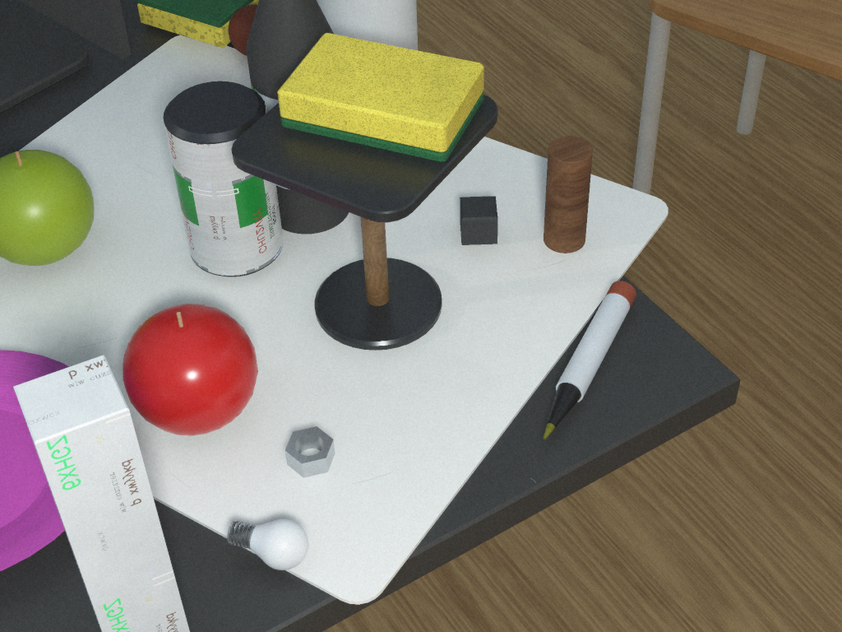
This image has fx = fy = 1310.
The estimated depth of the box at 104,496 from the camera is 0.599 m.
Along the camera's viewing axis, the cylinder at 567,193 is 0.879 m out.
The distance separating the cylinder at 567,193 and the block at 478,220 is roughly 0.067 m.
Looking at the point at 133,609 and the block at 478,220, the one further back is the block at 478,220.
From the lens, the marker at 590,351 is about 0.827 m away.
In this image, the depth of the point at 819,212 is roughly 2.183 m.
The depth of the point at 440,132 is 0.737 m.
